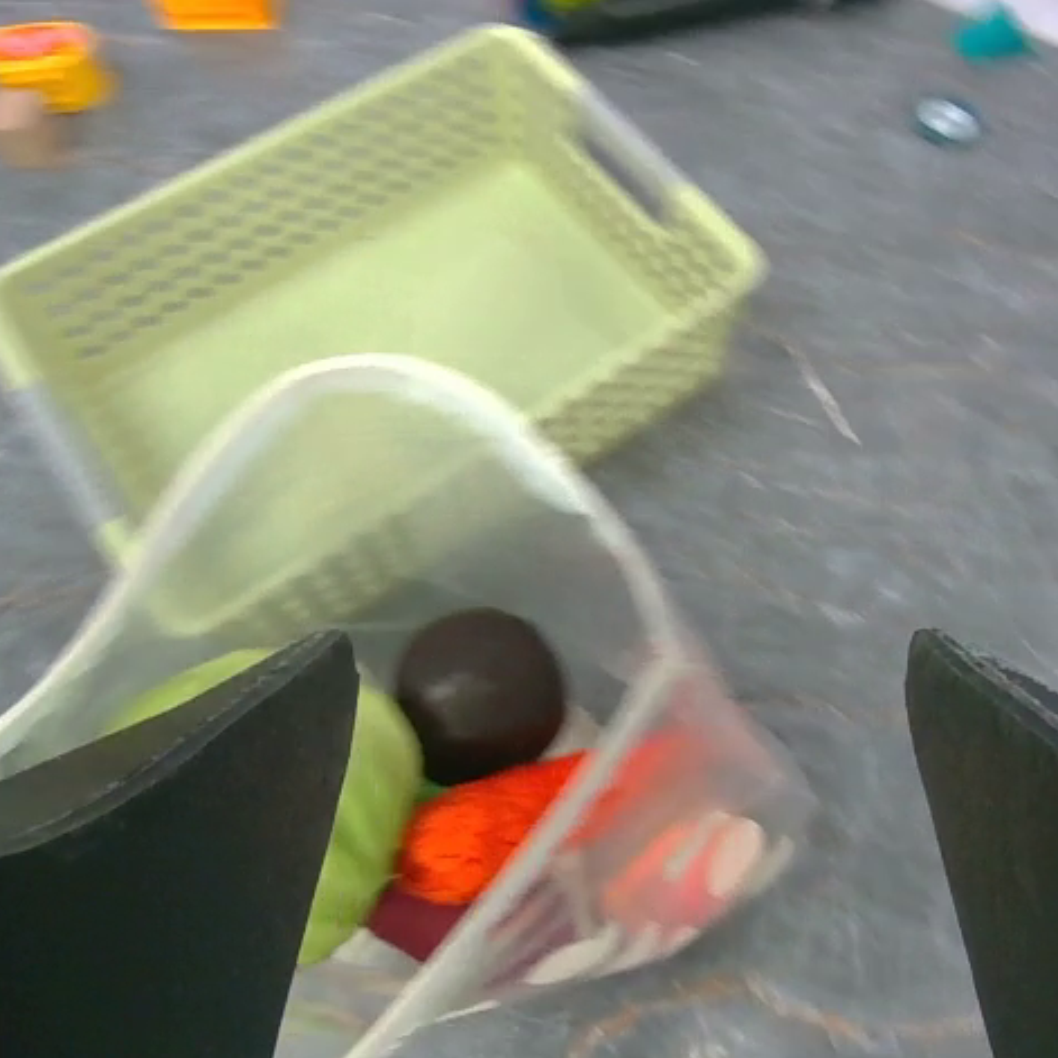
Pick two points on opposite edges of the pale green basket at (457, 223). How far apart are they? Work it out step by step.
Physical size: about 29.3 cm
Edge pixels: (66, 479), (675, 171)
Size in the image = sqrt((675 - 66)^2 + (479 - 171)^2) = 682 px
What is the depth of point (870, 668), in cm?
44.1
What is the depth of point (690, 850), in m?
0.351
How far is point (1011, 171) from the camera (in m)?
0.565
